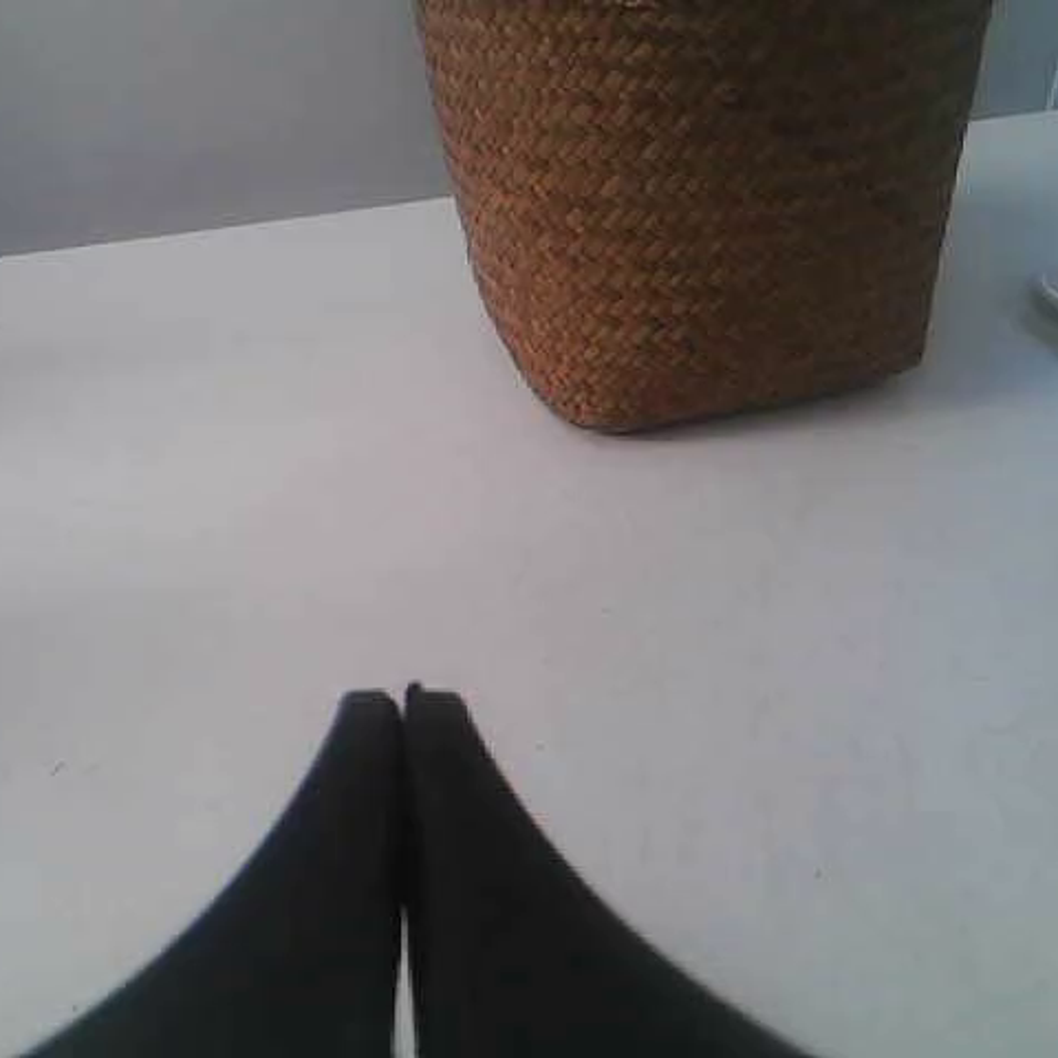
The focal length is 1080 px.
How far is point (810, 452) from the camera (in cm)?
43.8
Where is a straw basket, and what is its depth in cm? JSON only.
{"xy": [706, 186], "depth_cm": 37.9}
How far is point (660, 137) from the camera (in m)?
0.369
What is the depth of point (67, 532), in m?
0.435
